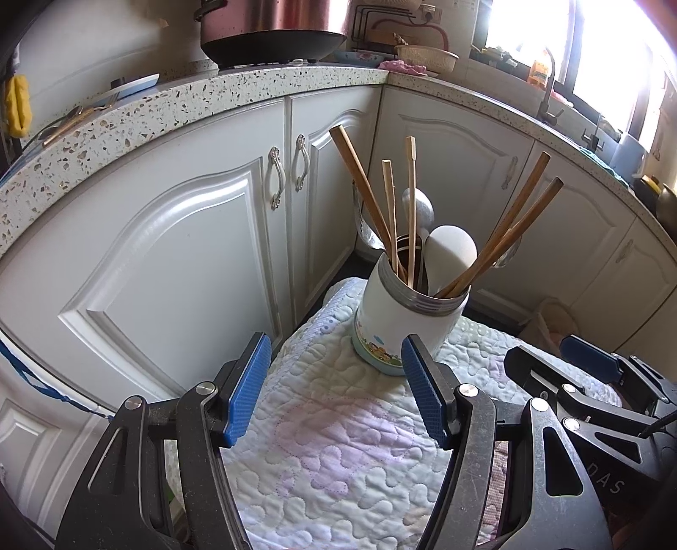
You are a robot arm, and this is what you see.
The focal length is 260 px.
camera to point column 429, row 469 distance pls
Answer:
19.7 cm
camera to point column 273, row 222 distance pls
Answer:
44.0 cm
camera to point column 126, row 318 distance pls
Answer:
22.0 cm
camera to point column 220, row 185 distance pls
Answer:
29.0 cm
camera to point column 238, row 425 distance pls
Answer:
7.1 cm
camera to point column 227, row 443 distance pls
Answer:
6.2 cm
